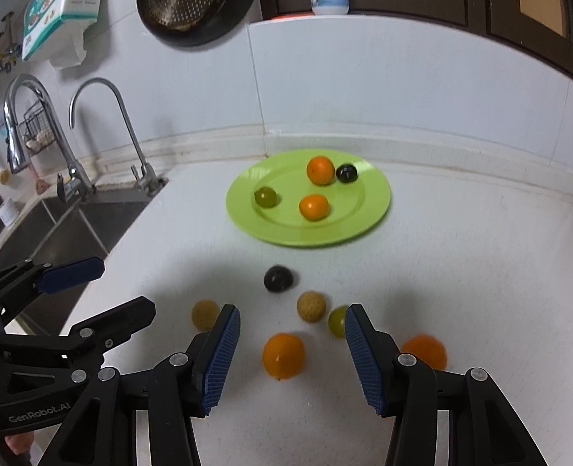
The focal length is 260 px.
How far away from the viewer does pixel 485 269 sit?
22.3cm

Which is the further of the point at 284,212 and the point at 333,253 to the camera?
the point at 284,212

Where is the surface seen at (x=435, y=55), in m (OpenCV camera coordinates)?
(0.219, -0.267, 0.268)

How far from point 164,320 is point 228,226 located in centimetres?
14.5

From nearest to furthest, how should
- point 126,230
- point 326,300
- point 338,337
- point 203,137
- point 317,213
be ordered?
point 338,337
point 326,300
point 317,213
point 126,230
point 203,137

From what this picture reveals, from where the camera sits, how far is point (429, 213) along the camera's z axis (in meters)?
0.30

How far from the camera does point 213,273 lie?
0.27m

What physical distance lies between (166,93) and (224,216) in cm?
29.6

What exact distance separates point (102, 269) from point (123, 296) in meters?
0.12

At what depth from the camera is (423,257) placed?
25.1 centimetres

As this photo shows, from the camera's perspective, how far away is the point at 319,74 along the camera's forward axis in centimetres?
34.4

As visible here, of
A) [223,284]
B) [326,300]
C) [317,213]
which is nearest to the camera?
[326,300]

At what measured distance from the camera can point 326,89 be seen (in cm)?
35.9

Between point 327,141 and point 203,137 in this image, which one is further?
point 203,137

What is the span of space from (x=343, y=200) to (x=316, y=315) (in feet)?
0.56

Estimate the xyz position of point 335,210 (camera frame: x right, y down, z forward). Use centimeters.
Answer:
(6.1, -2.8, 31.5)

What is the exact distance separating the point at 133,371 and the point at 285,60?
450 millimetres

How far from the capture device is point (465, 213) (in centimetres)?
29.2

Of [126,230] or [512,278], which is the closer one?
[512,278]

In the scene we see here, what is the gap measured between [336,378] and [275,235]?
15.9 cm

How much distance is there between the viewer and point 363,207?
0.30 meters

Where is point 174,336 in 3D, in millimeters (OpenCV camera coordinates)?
(-109, 98, 217)

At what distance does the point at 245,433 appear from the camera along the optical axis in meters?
0.15
